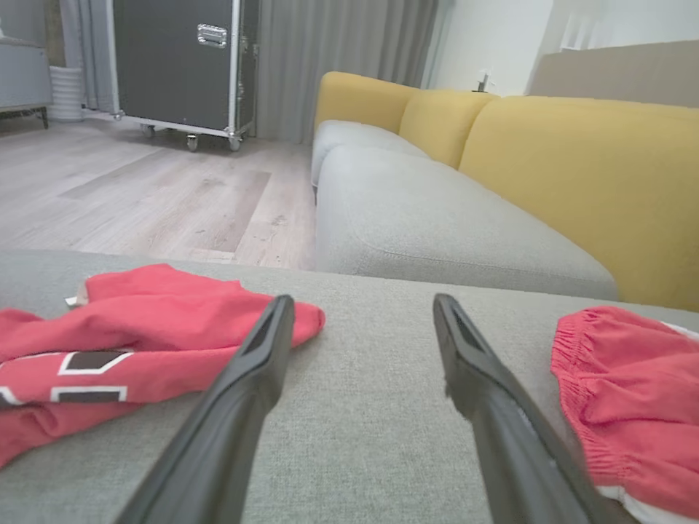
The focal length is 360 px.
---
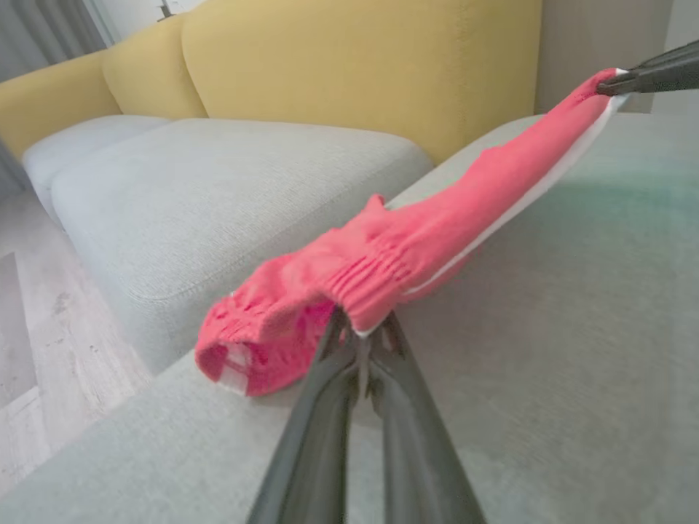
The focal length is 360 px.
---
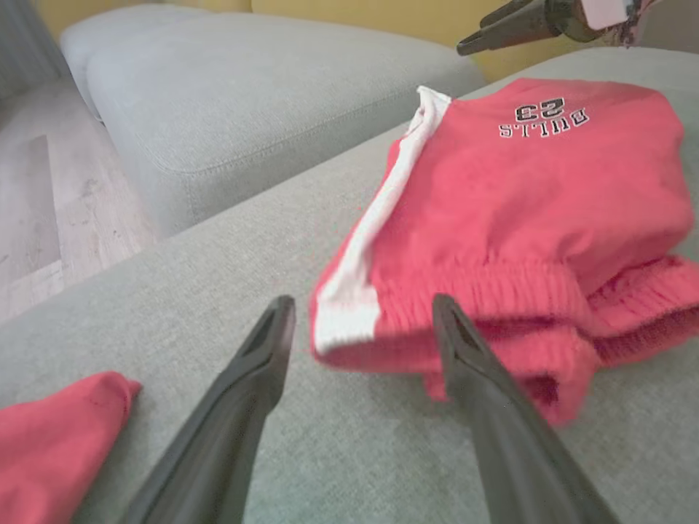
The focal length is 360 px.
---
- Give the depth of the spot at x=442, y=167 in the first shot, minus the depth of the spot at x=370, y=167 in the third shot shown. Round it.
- 4 ft
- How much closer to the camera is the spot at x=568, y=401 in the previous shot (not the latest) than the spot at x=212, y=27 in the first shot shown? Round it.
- 6 ft
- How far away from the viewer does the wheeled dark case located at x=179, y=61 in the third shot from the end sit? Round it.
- around 7 ft
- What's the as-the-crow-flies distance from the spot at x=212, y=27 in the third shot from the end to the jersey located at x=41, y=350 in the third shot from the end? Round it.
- around 8 ft
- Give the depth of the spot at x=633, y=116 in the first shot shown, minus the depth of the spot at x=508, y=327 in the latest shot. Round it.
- 2 ft
